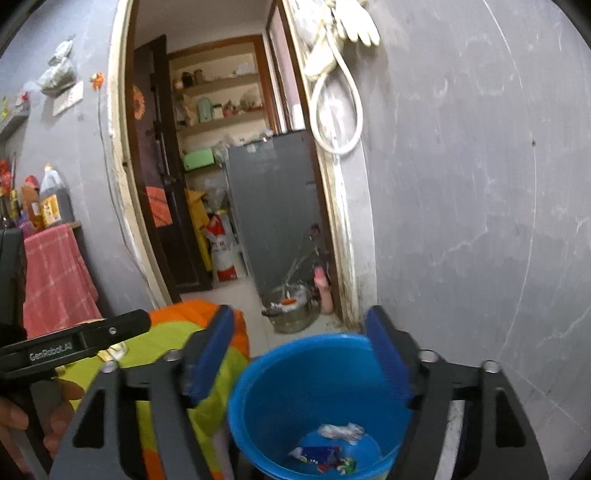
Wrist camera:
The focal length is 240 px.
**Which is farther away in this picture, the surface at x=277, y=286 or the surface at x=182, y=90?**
The surface at x=182, y=90

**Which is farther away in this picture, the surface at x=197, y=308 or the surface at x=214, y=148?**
The surface at x=214, y=148

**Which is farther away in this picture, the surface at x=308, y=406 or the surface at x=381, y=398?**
The surface at x=308, y=406

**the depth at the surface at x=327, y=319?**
105.6 cm

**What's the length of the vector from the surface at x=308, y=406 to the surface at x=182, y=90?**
226.7 cm

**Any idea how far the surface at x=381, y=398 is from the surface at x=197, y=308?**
36.8 cm

